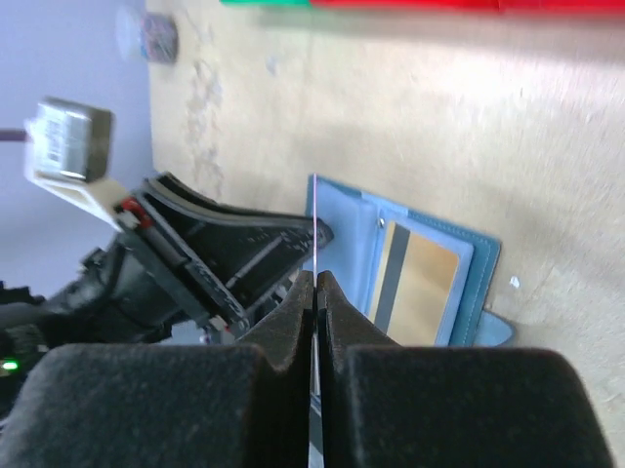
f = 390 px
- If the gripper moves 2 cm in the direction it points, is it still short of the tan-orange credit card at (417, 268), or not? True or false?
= True.
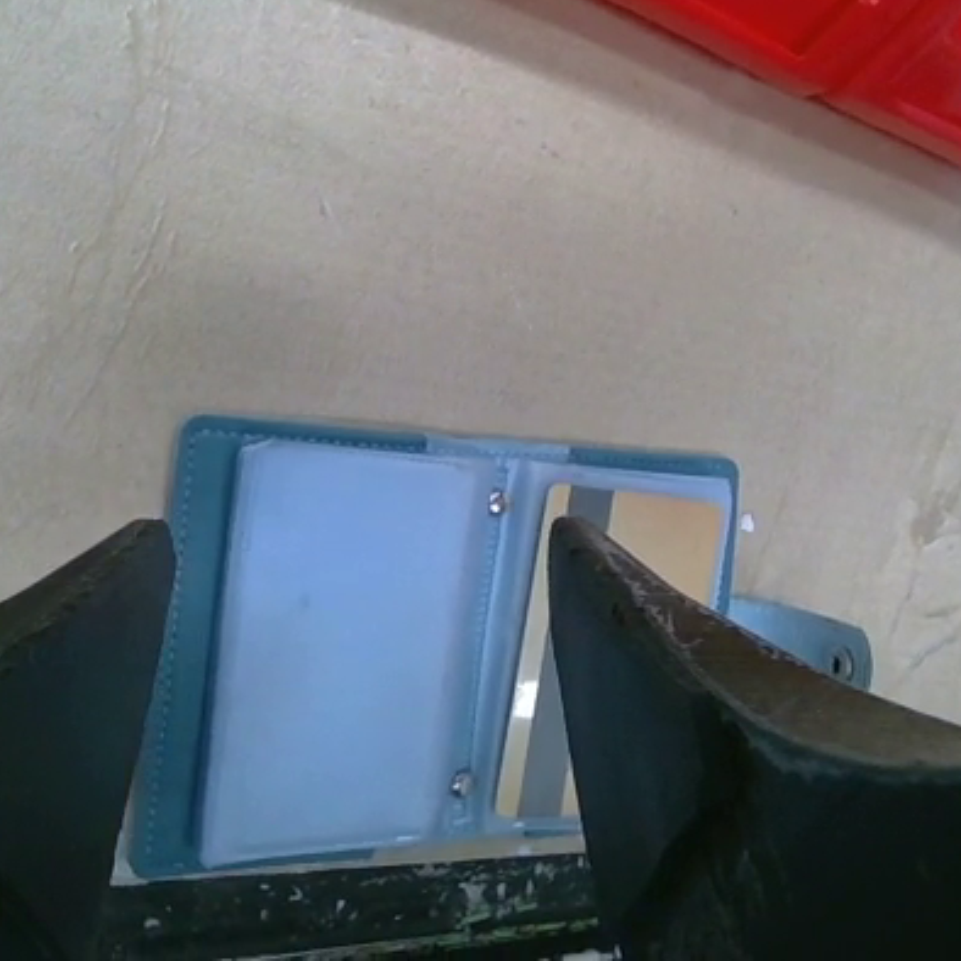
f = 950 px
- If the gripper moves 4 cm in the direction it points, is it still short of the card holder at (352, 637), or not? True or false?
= False.
